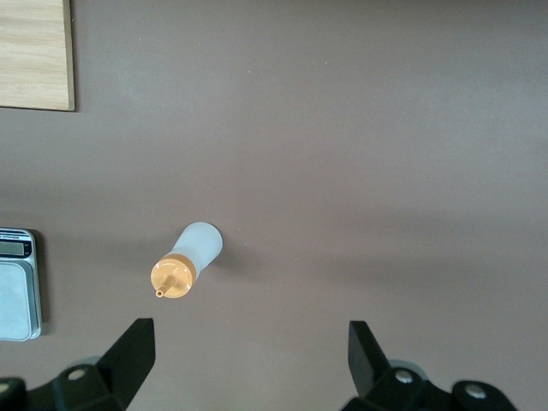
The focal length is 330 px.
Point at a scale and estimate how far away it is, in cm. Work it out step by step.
Position in the image: (20, 293)
Edge pixels: (20, 229), (20, 341)
Apparent span = 341 − 229 = 112 px
Physical span ≈ 19.9 cm
Depth = focal length × physical span ÷ apparent span = 330 × 19.9 ÷ 112 = 58.6 cm
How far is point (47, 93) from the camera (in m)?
0.515
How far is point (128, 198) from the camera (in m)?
0.556
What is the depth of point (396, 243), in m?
0.555
